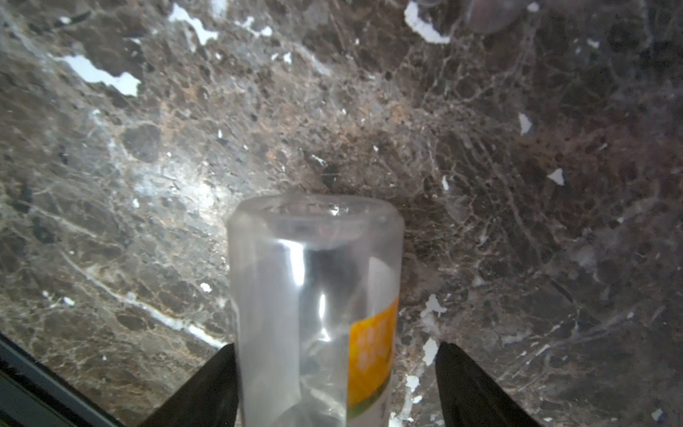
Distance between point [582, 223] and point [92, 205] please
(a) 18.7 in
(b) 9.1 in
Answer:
(b) 9.1 in
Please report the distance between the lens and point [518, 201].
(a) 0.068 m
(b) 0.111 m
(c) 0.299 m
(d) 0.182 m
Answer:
(b) 0.111 m
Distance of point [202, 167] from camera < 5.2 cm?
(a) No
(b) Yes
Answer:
(a) No
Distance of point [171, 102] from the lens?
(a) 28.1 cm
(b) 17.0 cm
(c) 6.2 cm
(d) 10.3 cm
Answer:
(d) 10.3 cm
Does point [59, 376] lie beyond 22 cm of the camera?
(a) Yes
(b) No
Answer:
(b) No
